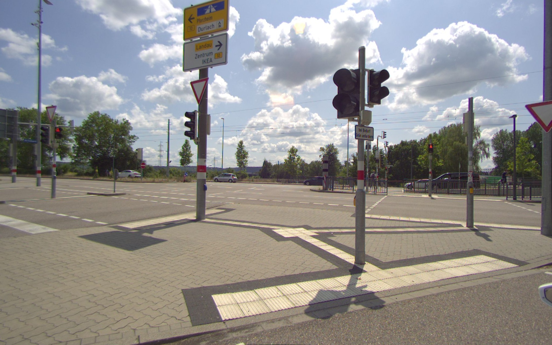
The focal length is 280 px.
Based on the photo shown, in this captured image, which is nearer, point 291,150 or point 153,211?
point 153,211

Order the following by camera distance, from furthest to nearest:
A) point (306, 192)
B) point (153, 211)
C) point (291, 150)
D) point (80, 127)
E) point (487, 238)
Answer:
point (80, 127)
point (291, 150)
point (306, 192)
point (153, 211)
point (487, 238)

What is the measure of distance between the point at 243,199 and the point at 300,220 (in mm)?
5435

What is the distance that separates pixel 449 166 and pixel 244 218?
2795 inches

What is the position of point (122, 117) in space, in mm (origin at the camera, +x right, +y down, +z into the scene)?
(-37157, -13171, 67715)

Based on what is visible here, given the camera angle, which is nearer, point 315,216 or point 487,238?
point 487,238

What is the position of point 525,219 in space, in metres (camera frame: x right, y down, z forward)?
(7.97, 1.39, 9.12)

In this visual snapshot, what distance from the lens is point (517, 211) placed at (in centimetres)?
1086

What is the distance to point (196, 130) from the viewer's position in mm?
8581

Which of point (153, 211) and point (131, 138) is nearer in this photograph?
point (153, 211)

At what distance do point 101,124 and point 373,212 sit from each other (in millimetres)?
68915

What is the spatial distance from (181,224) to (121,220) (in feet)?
5.77

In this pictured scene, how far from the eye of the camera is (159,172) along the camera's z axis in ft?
205

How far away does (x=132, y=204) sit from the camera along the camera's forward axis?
441 inches

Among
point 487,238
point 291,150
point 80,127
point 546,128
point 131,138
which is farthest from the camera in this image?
point 131,138

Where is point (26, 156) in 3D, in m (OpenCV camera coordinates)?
(-71.23, -4.79, 79.96)

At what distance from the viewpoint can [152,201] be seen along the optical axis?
40.0 ft

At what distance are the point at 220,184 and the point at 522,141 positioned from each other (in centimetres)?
4324

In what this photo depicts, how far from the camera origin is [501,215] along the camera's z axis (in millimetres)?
9847

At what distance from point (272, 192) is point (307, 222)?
9760mm

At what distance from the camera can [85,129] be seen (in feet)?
206

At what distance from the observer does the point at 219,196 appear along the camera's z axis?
1457cm

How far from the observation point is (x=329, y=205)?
1175 centimetres
